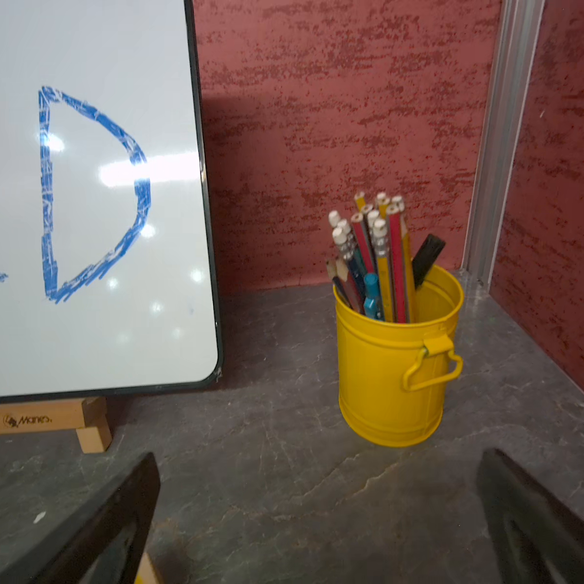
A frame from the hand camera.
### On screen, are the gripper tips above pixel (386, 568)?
Yes

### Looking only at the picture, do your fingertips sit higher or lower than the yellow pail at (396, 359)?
Lower

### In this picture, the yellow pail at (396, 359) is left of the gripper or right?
Right

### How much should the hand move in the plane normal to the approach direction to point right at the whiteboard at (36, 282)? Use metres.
Left 0.223 m / down 0.026 m

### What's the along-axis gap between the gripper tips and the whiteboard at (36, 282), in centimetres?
~16.9 cm

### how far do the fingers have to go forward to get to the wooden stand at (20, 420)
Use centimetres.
~11.4 cm

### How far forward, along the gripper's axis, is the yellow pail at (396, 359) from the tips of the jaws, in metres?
~0.114 m

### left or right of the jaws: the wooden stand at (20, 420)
Left

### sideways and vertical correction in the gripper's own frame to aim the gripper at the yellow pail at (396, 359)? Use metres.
Right 0.053 m / down 0.052 m

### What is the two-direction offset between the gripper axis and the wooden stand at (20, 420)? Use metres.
Left 0.224 m / down 0.108 m

